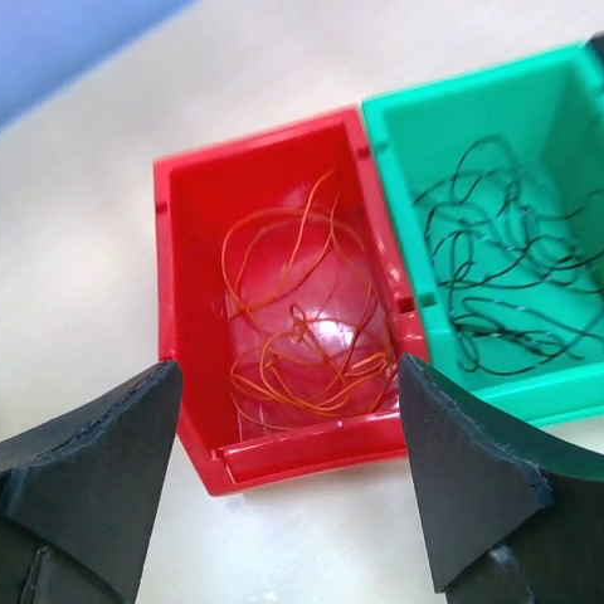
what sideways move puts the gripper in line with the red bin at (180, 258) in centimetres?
6.0cm to the left
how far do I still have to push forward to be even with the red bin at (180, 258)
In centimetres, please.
10.6cm
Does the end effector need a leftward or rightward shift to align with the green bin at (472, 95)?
Right
